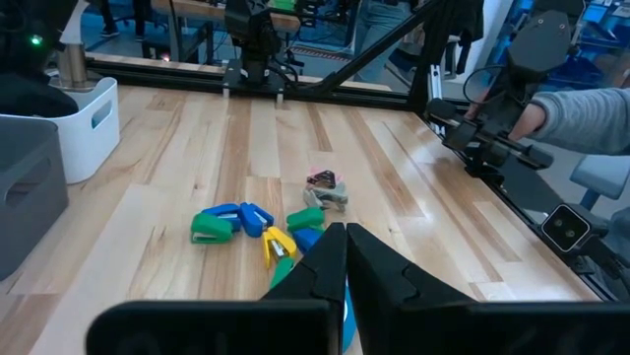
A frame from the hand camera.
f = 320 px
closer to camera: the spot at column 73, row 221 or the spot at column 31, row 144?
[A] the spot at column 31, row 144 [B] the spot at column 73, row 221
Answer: A
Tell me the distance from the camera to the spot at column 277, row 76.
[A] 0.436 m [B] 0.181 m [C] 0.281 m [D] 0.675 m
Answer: D
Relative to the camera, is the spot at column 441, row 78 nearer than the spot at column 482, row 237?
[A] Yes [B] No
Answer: B
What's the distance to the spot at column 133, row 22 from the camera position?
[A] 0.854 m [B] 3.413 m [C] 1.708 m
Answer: B
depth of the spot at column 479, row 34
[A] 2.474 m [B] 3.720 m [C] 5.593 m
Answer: A
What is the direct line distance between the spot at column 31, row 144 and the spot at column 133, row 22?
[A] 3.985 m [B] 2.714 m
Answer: A
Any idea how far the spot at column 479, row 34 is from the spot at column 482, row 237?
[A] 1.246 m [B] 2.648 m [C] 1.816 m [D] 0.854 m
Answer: B
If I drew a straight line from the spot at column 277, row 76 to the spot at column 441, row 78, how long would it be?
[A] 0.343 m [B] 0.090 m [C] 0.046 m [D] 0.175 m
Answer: A
